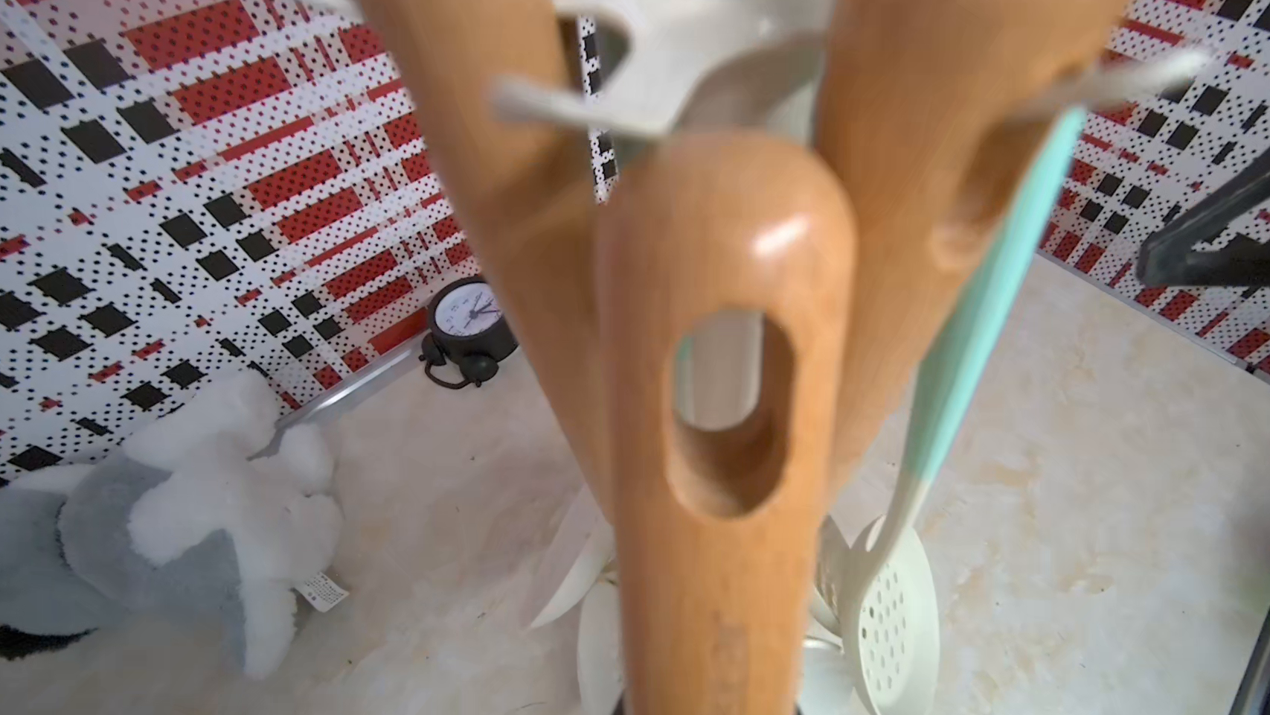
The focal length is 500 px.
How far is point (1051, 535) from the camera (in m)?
0.444
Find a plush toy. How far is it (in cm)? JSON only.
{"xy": [185, 529], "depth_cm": 32.3}
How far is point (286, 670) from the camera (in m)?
0.386
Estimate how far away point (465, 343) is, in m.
0.503
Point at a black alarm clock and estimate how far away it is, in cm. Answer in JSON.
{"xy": [468, 337], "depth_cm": 50.0}
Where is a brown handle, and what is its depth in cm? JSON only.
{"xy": [949, 48], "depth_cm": 3.7}
